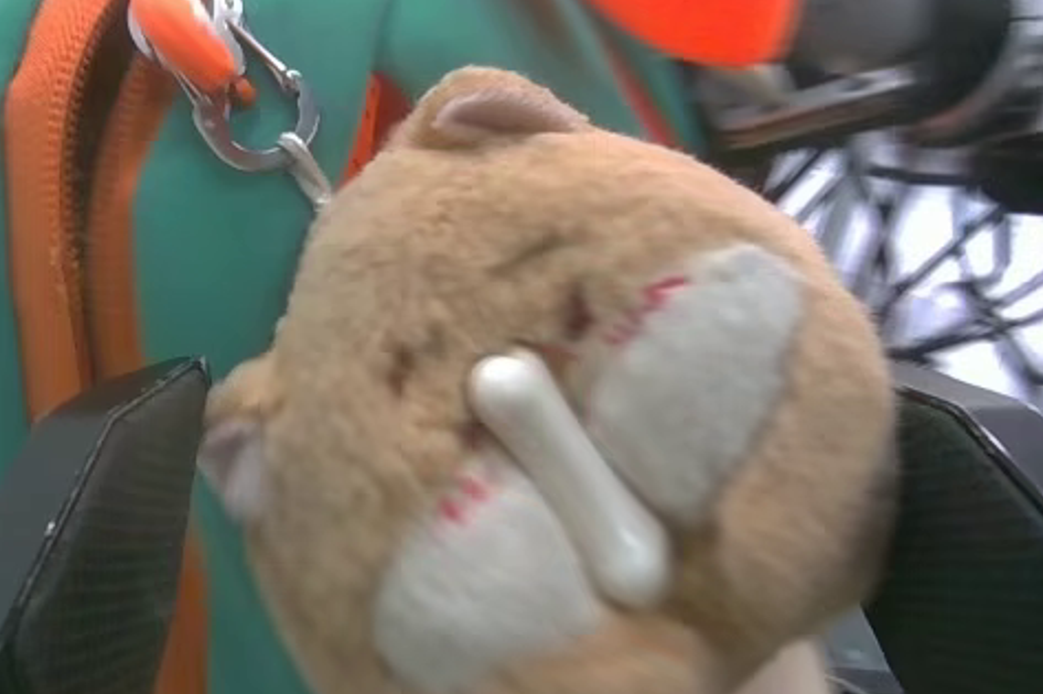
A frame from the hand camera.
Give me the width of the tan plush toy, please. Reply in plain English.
About 6.4 cm across.
